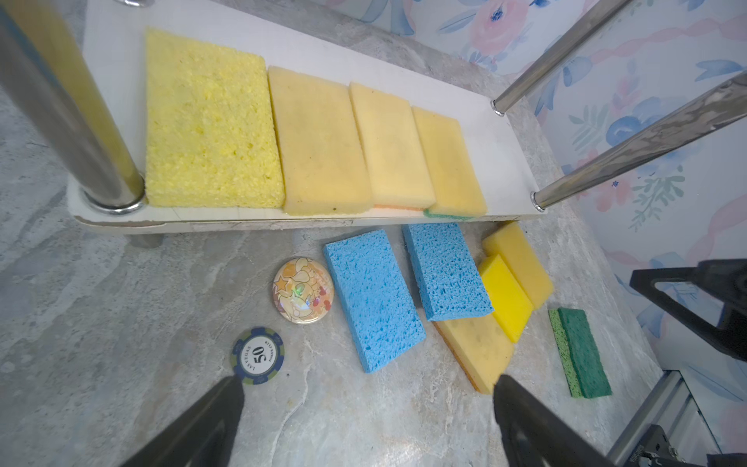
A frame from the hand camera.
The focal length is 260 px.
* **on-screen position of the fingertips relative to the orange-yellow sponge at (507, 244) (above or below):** Below.
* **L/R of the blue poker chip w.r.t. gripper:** Left.
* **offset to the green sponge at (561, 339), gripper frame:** 0.295 meters right, 0.212 meters down and 0.223 meters forward.
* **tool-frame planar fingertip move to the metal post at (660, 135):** 0.311 meters right and 0.057 meters up.
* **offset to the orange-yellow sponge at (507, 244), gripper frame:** 0.207 meters right, 0.087 meters down and 0.272 meters forward.
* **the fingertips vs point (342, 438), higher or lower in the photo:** Higher.
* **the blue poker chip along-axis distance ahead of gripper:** 0.090 meters.
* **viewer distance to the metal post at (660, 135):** 0.275 meters.
